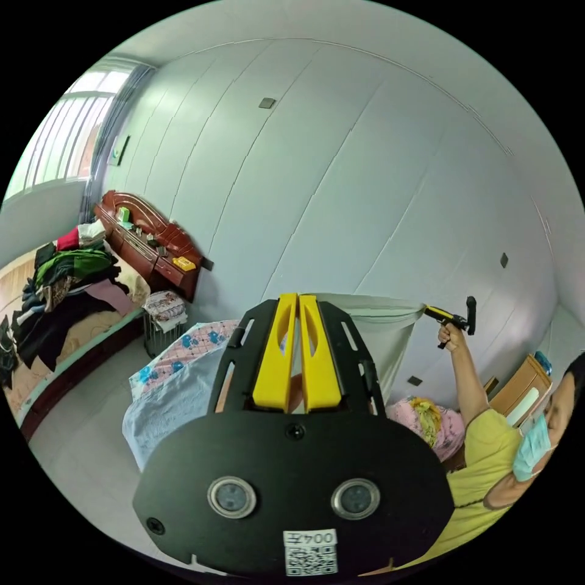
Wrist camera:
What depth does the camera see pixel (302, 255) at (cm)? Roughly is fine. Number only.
170
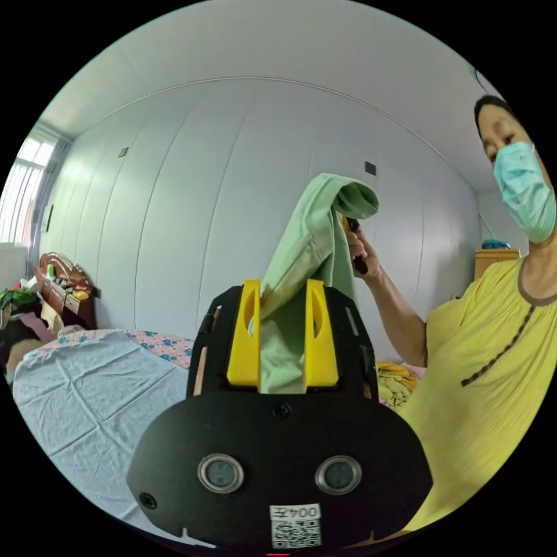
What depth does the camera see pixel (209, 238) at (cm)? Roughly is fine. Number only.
124
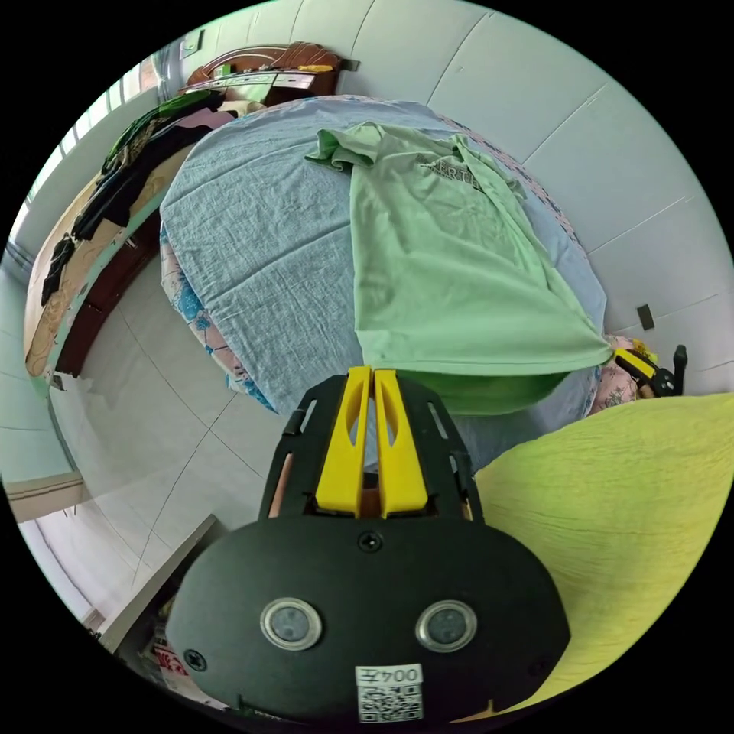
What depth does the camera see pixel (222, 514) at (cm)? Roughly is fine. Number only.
140
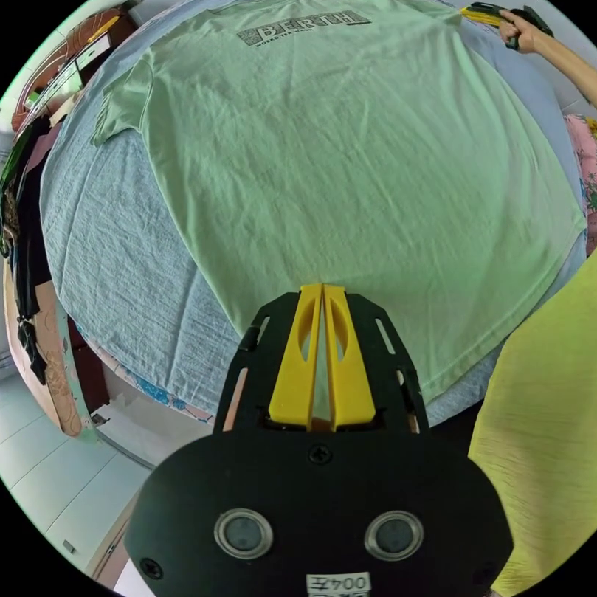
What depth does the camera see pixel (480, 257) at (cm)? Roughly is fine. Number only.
25
